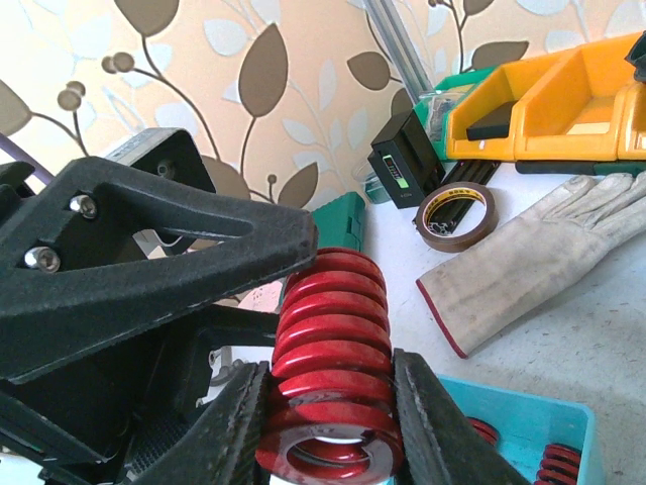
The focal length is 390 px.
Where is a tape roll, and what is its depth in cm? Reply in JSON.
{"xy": [447, 243], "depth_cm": 47.6}
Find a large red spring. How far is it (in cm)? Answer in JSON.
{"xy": [330, 431], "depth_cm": 7.8}
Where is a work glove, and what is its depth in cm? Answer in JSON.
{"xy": [548, 247], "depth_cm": 37.4}
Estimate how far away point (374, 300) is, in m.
0.104
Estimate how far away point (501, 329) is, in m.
0.359
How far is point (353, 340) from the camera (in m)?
0.090
